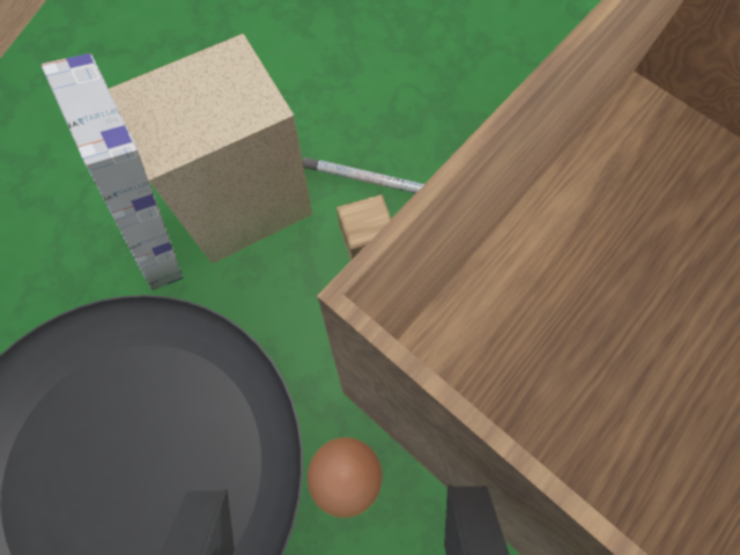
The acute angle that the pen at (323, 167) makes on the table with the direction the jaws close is 15 degrees.
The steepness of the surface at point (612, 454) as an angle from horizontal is 0 degrees.
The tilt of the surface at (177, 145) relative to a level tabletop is 0 degrees.
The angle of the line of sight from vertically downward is 20 degrees.
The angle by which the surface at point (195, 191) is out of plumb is 0 degrees.
